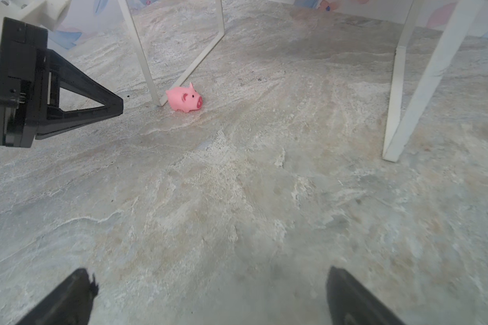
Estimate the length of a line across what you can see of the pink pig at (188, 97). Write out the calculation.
Real size ≈ 4.5 cm
Edges: (168, 103), (200, 95)
Size in pixels = √((200 - 168)² + (103 - 95)²) = 33 px
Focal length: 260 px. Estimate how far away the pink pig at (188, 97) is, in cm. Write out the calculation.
Distance from the camera = focal length · real size / size in pixels = 260 · 4.5 / 33 = 35.5 cm
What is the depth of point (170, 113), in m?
0.367
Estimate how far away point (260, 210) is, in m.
0.248
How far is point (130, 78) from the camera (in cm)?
44.3
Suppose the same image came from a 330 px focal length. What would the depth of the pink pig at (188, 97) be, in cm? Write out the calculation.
Distance from the camera = focal length · real size / size in pixels = 330 · 4.5 / 33 = 45.0 cm
